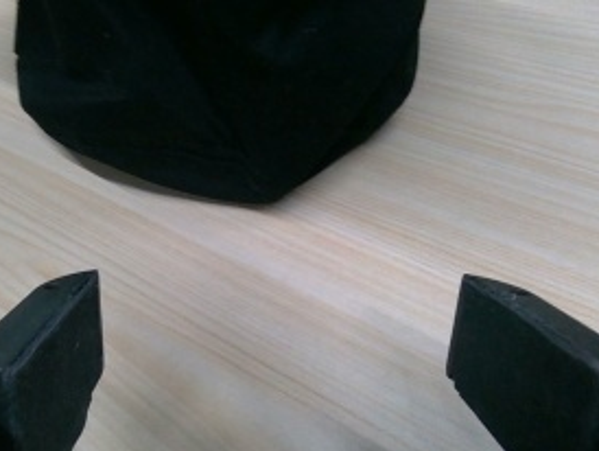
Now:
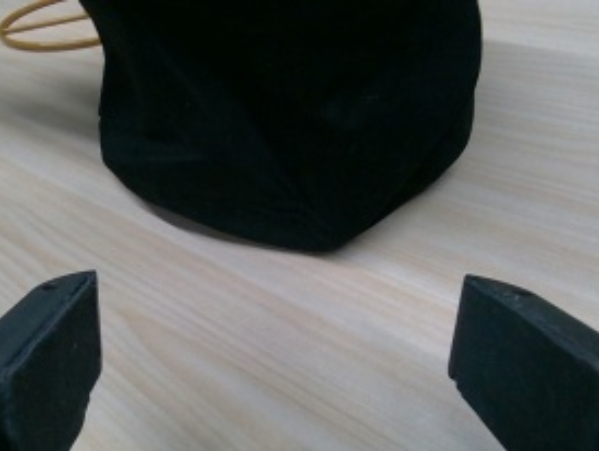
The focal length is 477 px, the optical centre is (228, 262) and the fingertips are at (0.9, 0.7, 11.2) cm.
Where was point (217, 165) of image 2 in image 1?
[142, 107]
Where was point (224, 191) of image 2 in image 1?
[151, 137]
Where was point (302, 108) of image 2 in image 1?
[234, 43]
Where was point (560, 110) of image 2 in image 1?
[503, 62]
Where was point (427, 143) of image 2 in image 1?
[368, 88]
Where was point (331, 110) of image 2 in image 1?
[265, 44]
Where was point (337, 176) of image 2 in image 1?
[274, 121]
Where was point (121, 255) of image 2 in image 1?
[42, 209]
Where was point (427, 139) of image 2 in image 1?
[368, 83]
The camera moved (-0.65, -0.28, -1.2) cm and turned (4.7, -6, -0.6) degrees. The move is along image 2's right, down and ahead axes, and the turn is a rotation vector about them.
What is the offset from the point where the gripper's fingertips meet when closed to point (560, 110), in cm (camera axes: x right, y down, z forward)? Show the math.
In image 1: (503, 62)
Lens distortion: small, but the shift is too small to rely on once the turn is undone
Estimated depth: about 24.7 cm
Right of the camera: about 17.4 cm
Down from the camera: about -8.0 cm
From the fingertips = (right, down, depth) - fingertips = (17.4, -8.0, 24.7) - (0.9, 0.7, 11.2) = (16.5, -8.7, 13.5) cm
Would closing now pinch that exact spot? no
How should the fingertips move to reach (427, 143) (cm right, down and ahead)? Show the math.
In image 1: (368, 88)
Lens distortion: small
With the camera's turn undone = (368, 88) rotated by (-4.7, 6, 0.6) degrees = (421, 127)
Disparity in y = 127 - 143 = -16 px
Pixels from centre = 127 - 262 = -135 px
Depth = (focal length * move down - pixels from centre * move ahead) / disparity = (477 * (-0.28) - (-135) * (-1.2)) / (-16) = (-133.56 - 162) / (-16) = -295.56 / (-16) = 18.5 cm
Right of the camera = (x - centre x) * depth / focal length = (427 - 228) * 18.5 / 477 = 7.7 cm
Down from the camera = (y - centre y) * depth / focal length = (143 - 262) * 18.5 / 477 = -4.6 cm
From the fingertips = (right, down, depth) - fingertips = (7.7, -4.6, 18.5) - (0.9, 0.7, 11.2) = (6.8, -5.3, 7.3) cm
Would closing now pinch that exact spot? no
